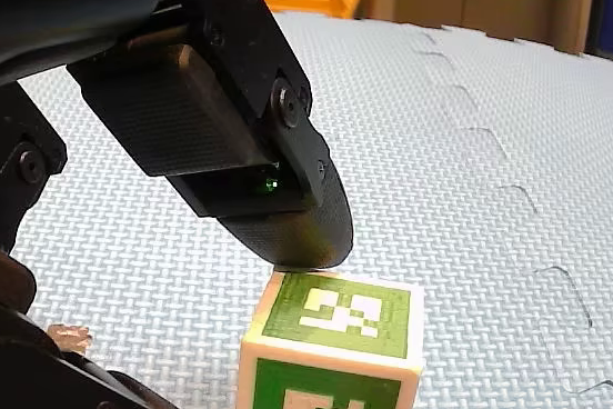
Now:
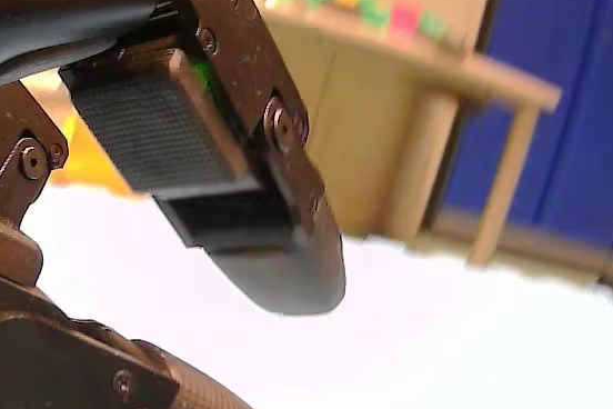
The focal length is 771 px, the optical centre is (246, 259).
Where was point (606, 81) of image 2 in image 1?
out of view
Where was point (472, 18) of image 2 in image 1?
out of view
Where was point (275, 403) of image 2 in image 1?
[386, 210]
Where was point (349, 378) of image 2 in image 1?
[469, 185]
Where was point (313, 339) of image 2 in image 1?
[431, 150]
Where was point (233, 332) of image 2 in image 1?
[343, 145]
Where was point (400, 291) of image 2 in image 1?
[525, 109]
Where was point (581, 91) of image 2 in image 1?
out of view
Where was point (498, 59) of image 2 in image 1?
out of view
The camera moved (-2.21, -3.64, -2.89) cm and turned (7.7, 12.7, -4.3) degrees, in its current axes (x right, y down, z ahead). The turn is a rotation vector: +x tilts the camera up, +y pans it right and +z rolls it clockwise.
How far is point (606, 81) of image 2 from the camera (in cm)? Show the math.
Match in image 1: out of view, so can't triangulate
Depth: about 170.0 cm
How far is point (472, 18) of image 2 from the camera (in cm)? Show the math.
Match in image 1: out of view, so can't triangulate
Depth: about 147.4 cm
